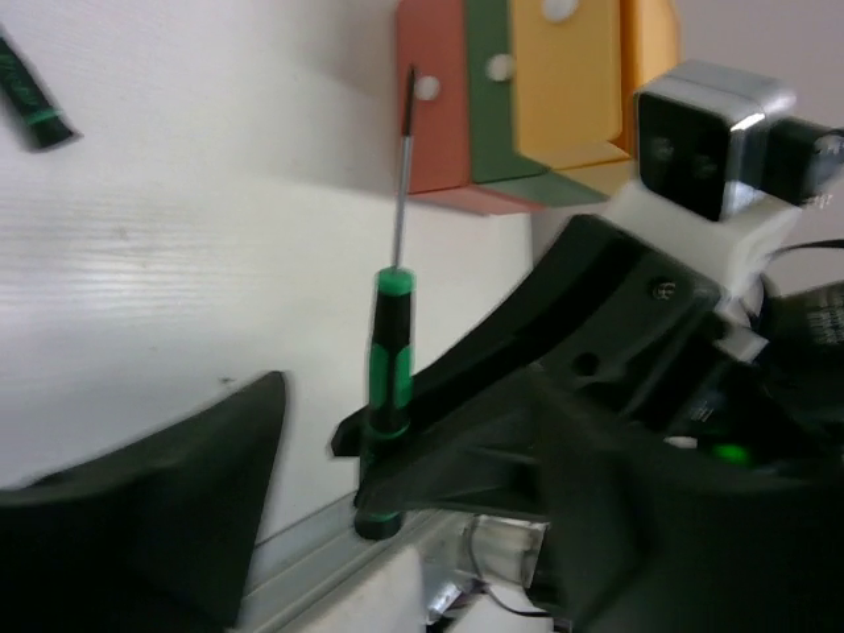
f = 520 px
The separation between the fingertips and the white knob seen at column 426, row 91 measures 0.393 m.
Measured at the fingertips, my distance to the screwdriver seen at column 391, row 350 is 0.011 m.
